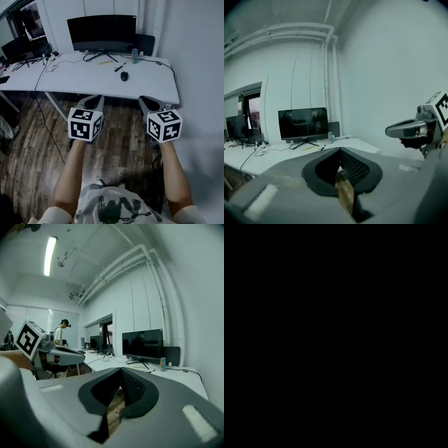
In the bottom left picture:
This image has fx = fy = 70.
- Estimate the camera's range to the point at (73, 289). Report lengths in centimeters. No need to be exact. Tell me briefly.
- In this image, the depth of the point at (73, 289) is roughly 262cm.
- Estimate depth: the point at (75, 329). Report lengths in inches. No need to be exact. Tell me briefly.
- The camera sees the point at (75, 329) at a depth of 115in.
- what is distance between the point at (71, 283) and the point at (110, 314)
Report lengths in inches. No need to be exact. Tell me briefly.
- Between the point at (71, 283) and the point at (110, 314), the distance is 98in.
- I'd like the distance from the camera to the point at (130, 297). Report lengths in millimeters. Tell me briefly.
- From the viewpoint of this photo, the point at (130, 297) is 1189mm away.
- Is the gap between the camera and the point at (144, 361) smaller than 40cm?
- no
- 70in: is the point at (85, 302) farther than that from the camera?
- yes
